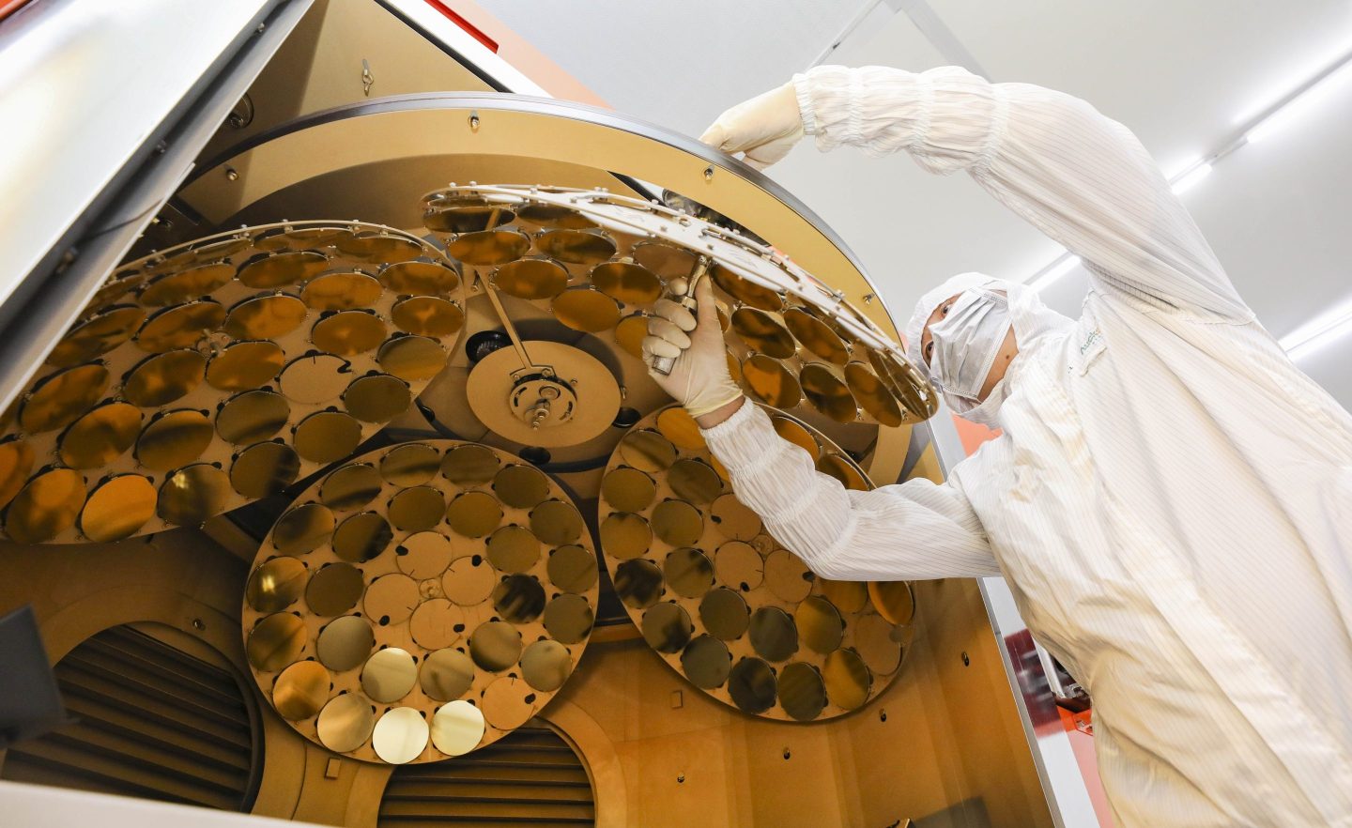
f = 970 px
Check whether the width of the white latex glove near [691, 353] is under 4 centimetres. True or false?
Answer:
false
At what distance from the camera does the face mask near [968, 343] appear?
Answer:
~118.8 centimetres
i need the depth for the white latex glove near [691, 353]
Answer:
~103.6 centimetres
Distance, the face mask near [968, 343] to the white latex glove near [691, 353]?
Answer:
~37.4 centimetres
